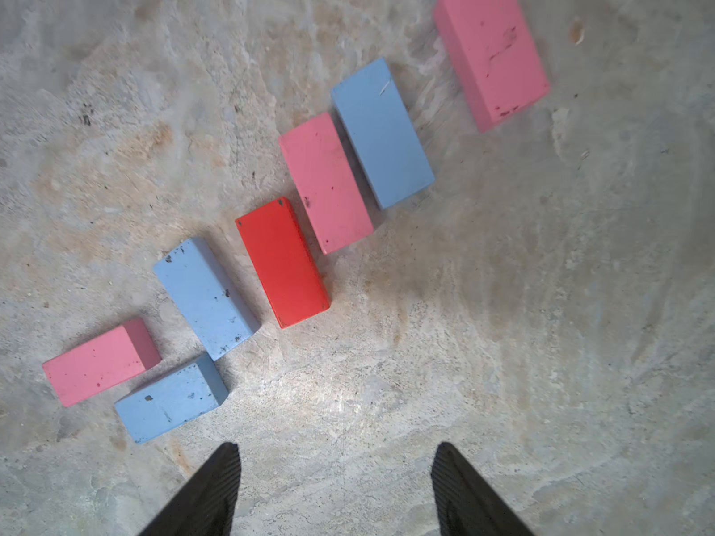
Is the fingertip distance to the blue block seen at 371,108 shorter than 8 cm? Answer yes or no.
No
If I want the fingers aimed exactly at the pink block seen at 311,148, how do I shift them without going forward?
1.2 cm to the left, 7.6 cm up
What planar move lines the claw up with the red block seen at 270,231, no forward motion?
3.5 cm to the left, 3.9 cm up
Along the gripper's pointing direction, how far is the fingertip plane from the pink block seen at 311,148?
Around 10.1 cm
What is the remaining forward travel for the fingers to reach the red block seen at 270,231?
Around 9.1 cm
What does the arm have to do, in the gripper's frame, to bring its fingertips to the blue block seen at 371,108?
1.7 cm to the right, 9.3 cm up, 10.3 cm forward
